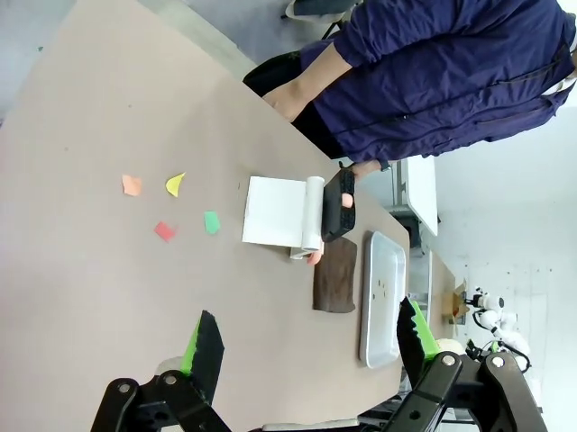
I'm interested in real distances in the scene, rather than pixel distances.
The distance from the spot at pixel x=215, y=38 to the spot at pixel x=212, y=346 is 201.6 centimetres.
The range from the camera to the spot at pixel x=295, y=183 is 48.6 centimetres.
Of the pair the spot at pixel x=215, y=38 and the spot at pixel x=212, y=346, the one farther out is the spot at pixel x=215, y=38.
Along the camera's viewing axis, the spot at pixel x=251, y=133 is 49.5 centimetres out.
